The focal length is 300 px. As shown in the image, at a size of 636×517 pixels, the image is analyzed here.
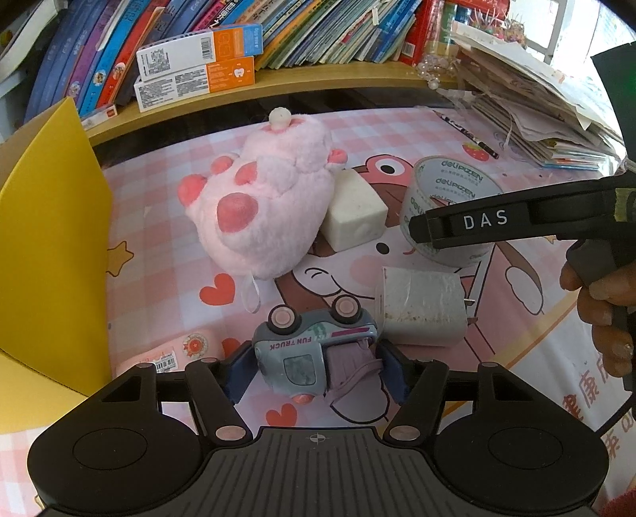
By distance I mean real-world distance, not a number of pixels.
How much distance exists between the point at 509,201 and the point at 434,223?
1.56 inches

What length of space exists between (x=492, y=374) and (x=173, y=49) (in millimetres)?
378

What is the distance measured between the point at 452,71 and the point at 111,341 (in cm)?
57.2

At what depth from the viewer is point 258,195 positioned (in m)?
0.141

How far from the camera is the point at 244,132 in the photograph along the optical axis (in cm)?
30.2

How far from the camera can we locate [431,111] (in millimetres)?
370

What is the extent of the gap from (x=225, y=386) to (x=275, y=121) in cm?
14.4

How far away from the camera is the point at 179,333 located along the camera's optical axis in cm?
16.7

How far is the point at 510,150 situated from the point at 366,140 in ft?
0.735

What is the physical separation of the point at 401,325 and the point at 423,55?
1.578 ft

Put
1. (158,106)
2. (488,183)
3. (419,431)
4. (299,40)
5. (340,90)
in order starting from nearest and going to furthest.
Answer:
(419,431) → (488,183) → (158,106) → (299,40) → (340,90)

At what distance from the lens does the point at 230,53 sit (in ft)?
0.845

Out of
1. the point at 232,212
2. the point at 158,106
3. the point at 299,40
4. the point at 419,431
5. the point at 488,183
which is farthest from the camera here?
the point at 299,40

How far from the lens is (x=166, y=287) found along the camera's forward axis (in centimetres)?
18.6

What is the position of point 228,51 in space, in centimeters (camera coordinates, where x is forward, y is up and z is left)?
(25.4, 25.3, 10.2)

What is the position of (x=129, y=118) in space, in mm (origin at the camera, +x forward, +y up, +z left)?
(260, 184, 222)

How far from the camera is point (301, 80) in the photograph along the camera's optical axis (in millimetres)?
316

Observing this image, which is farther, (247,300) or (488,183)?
(488,183)

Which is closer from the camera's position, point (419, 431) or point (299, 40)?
point (419, 431)

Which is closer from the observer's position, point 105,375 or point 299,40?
point 105,375

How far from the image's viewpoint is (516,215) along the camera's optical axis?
9.4cm

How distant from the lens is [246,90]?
0.295 metres

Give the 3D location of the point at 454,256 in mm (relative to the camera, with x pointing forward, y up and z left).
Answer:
(193, 13, -95)
